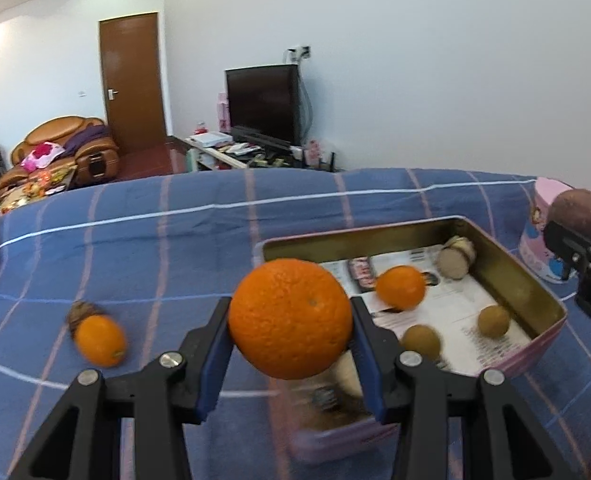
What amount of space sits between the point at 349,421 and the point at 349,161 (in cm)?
139.4

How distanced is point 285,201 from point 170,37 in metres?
4.04

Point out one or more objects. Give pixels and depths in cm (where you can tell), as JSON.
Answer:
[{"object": "loose small orange", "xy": [101, 340], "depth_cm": 15.3}, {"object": "pink tin", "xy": [531, 349]}, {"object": "brown fruit", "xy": [80, 315], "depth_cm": 17.6}, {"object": "blue checked cloth", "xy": [156, 248], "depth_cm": 25.5}]

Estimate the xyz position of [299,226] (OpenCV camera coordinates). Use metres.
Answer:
(0.004, -0.012, 0.272)

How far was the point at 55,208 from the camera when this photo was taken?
0.26 metres

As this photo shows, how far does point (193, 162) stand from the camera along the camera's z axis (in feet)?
7.44

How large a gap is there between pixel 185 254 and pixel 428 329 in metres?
0.21

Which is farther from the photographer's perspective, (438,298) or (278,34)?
(278,34)

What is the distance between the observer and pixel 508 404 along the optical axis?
53mm

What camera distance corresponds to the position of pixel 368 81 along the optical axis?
114.6cm

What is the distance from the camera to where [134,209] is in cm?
26.4

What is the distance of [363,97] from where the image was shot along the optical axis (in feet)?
3.96

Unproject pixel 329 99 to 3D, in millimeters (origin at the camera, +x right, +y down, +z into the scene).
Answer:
(177, -724, 1372)

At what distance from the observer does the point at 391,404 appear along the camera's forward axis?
0.07 m

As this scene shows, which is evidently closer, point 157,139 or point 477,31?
point 477,31

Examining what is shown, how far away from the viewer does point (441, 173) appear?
1.013ft

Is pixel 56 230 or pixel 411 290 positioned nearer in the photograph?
pixel 411 290

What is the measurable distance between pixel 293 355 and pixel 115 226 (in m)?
0.25
